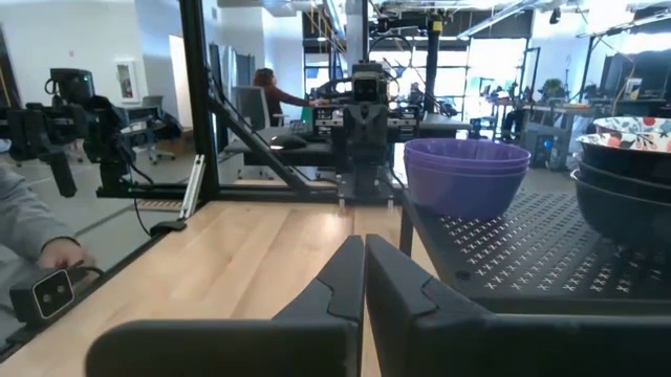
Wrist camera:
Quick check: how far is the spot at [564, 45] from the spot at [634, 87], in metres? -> In the real scene, the spot at [564, 45] and the spot at [634, 87] are separated by 0.933 m, point to point.
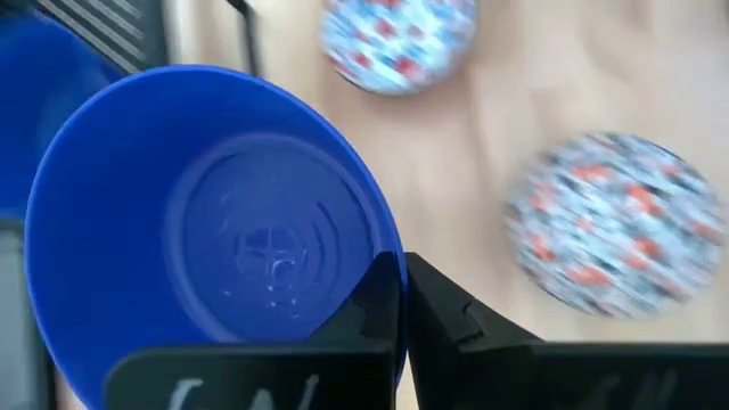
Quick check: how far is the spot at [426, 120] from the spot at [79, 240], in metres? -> In the real scene, the spot at [426, 120] and the spot at [79, 240] are separated by 0.275 m, point to point.
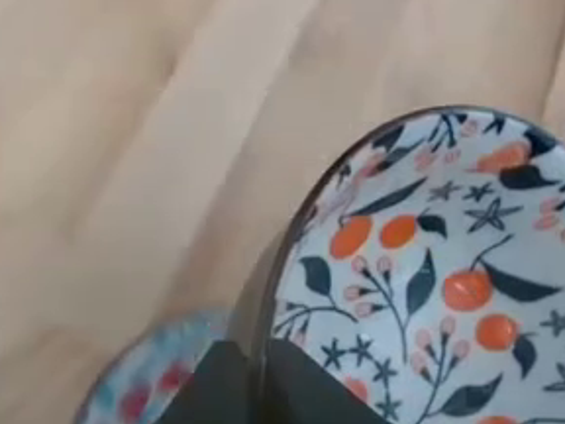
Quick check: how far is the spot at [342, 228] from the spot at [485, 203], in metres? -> In the real scene, the spot at [342, 228] and the spot at [485, 203] are separated by 0.038 m, point to point.
